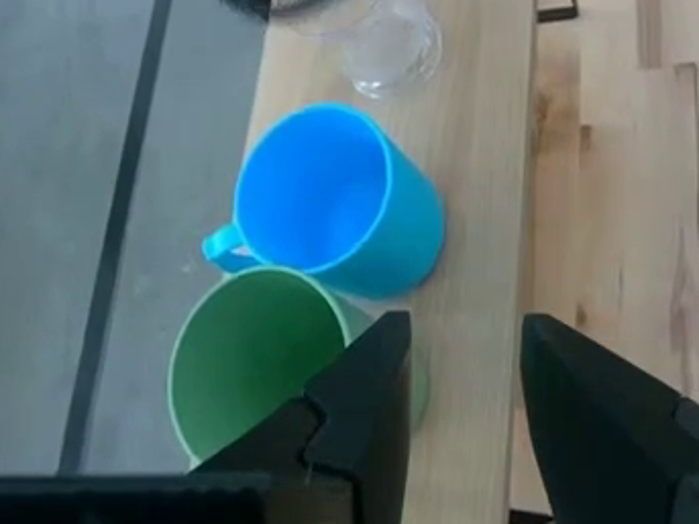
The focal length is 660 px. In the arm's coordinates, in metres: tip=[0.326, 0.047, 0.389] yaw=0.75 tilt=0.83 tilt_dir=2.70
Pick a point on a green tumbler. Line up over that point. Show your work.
Green tumbler: at (259, 386)
Going straight down, the gripper lands at: (646, 470)
Error right in the picture ≈ -0.152 m
Error up in the picture ≈ 0.029 m
Picture right, in the arm's axes = (cos(yaw), sin(yaw)) = (cos(0.75), sin(0.75)) = (0.732, 0.682)
Picture up, in the arm's axes = (-sin(yaw), cos(yaw)) = (-0.682, 0.732)
Move = error right * picture right + error up * picture up = -0.152 * (0.732, 0.682) + 0.029 * (-0.682, 0.732) = (-0.131, -0.082) m
Target = tip + move = (0.326, 0.047) + (-0.131, -0.082) = (0.195, -0.035) m
Length of the move = sqrt((-0.131)^2 + (-0.082)^2) = 0.155 m
Lined up before the move (within 0.02 m)? 0.155 >= 0.02, so no
